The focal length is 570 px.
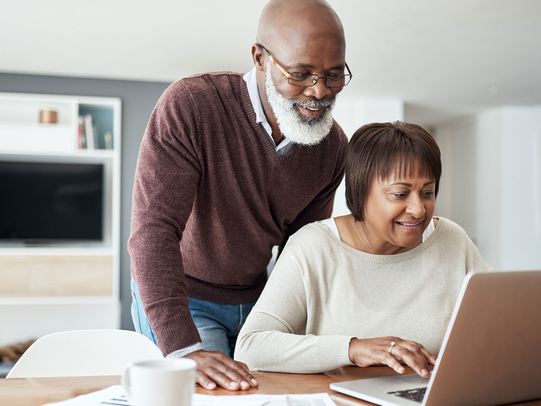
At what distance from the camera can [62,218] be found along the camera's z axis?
217 inches

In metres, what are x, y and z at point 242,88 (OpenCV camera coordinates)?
(-0.07, -0.29, 1.48)

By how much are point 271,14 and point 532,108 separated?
21.1 feet

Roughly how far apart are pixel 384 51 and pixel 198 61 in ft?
5.16

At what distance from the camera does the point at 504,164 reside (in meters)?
6.85

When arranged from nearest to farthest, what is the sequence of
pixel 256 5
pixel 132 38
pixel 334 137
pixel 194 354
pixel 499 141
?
pixel 194 354, pixel 334 137, pixel 256 5, pixel 132 38, pixel 499 141

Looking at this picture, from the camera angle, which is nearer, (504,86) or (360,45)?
(360,45)

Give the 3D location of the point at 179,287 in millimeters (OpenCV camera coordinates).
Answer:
(-185, 174, 1183)

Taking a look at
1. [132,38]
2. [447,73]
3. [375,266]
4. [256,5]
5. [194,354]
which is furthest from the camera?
[447,73]

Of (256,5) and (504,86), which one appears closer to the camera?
(256,5)

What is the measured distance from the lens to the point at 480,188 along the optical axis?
24.4 feet

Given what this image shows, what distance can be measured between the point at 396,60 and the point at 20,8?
2813 mm

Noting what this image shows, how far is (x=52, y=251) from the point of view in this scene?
17.2 feet

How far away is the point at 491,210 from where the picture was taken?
23.4ft

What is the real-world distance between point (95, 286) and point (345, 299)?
4.36 meters

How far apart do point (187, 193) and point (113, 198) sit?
4456mm

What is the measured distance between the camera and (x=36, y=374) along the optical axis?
3.99 ft

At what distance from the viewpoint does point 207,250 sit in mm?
1582

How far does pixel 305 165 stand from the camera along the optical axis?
5.08 feet

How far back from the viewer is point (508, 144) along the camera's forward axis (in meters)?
6.86

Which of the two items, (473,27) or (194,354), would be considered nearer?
(194,354)

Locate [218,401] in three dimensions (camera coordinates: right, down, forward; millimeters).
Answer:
(-76, 291, 844)

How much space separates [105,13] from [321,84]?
9.55 feet
